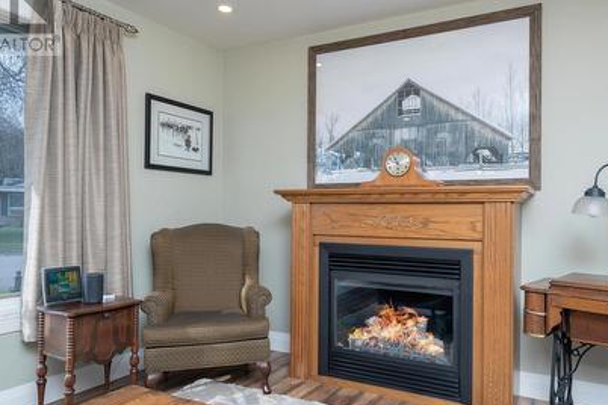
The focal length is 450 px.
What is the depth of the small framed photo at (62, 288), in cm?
252.1
